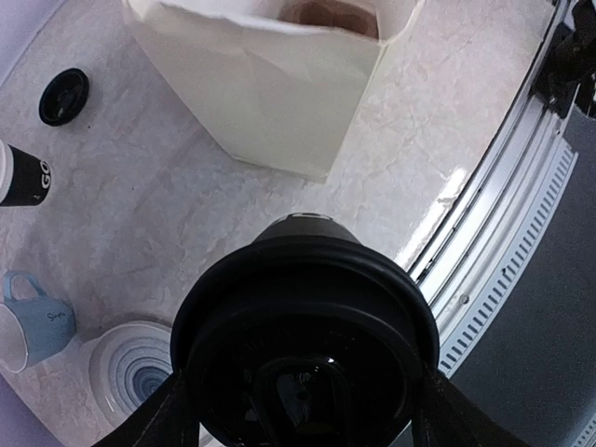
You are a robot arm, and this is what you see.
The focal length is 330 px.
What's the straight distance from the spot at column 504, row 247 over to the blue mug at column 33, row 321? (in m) 0.561 m.
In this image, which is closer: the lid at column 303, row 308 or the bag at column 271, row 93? The lid.
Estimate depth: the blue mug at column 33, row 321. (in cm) 27.3 cm.
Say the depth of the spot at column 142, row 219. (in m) 0.365 m.
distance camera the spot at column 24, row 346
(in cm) 24.9 cm.
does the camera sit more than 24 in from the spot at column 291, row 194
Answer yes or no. No.
